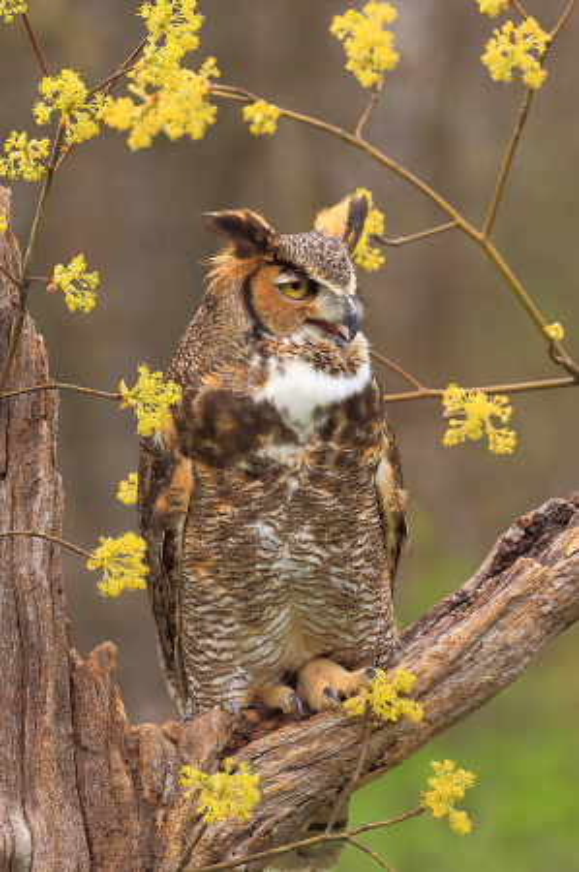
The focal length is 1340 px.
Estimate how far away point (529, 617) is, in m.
1.09
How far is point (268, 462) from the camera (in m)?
1.10
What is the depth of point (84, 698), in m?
1.03
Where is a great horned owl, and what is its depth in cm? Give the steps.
Pixel: (275, 479)
Edge pixels: (268, 704), (283, 239)
Size in the image = √((283 - 268)² + (704 - 239)²) = 465 px
True size ≈ 39.0 cm
Depth = focal length × true size / size in the image = 1340 × 39.0 / 465 = 112.4 cm
